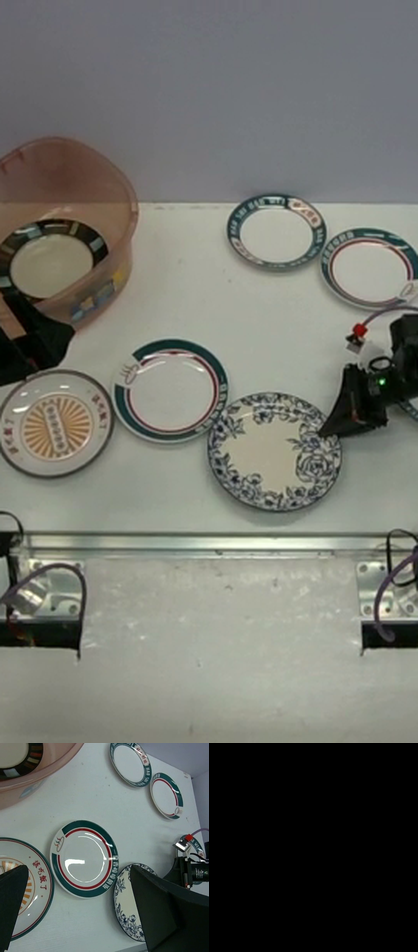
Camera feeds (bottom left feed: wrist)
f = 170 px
the sunburst plate seen at 1,858 distance along gripper axis (cm)	12.6
end effector lateral offset to the sunburst plate seen at 1,858 (cm)	left by 16.6
